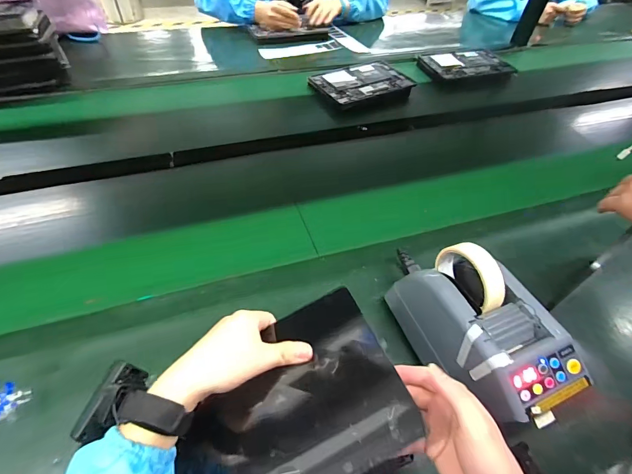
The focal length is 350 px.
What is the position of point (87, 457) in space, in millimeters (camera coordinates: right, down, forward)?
(-179, 173, 276)

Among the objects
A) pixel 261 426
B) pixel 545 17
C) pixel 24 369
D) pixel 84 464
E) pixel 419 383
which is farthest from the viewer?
pixel 545 17

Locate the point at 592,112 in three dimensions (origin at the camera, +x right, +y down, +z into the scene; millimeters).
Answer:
(946, -427, 1228)

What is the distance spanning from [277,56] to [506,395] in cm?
106.7

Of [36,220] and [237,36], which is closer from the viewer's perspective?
[36,220]

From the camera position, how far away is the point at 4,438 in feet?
1.340

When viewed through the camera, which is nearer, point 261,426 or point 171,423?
point 171,423

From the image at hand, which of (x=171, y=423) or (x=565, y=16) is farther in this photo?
(x=565, y=16)

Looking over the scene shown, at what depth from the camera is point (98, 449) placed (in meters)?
0.279

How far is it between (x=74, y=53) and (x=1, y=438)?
3.505 feet

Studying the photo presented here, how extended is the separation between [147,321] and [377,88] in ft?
2.618

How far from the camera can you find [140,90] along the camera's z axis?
0.939 m

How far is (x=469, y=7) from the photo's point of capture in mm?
1564

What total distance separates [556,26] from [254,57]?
139.0cm

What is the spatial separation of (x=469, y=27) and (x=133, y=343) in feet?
6.086

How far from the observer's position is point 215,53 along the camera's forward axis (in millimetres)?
1175

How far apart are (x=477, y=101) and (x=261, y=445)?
133.9 centimetres

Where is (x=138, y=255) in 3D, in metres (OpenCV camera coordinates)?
(-0.309, 0.033, 0.607)

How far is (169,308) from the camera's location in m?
0.505

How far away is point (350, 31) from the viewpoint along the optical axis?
1.413m

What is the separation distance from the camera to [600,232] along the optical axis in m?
0.629

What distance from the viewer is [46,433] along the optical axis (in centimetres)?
41.5

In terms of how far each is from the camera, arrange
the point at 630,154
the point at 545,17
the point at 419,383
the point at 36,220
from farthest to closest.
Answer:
the point at 545,17, the point at 630,154, the point at 36,220, the point at 419,383
